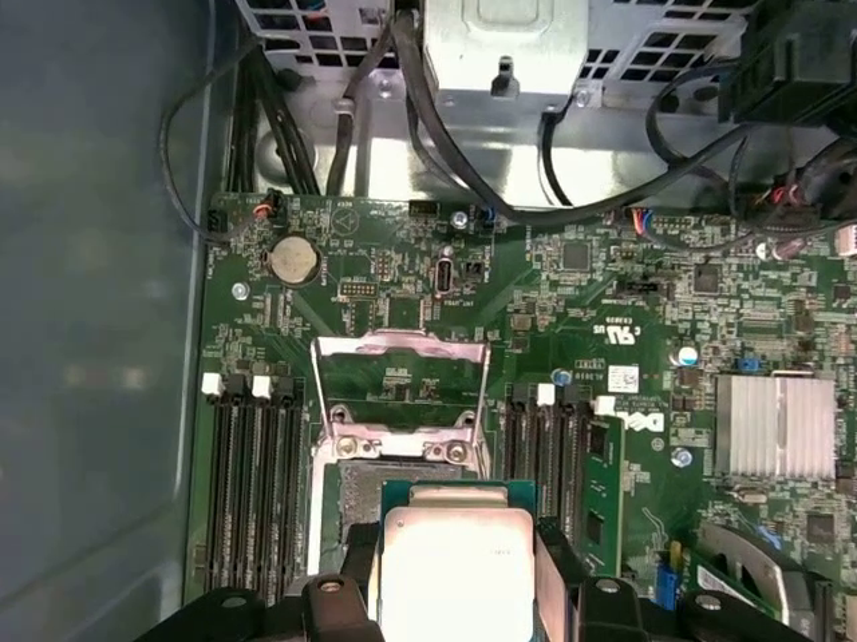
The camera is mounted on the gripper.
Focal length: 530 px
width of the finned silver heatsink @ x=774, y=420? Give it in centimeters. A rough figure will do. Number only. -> 5
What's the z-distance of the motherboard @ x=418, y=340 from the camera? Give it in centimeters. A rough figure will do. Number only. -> 23
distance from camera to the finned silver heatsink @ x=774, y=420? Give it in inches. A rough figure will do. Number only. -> 9
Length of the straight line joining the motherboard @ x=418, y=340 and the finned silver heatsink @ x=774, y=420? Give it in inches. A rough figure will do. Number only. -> 6
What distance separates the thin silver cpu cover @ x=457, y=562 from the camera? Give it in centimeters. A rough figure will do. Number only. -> 14
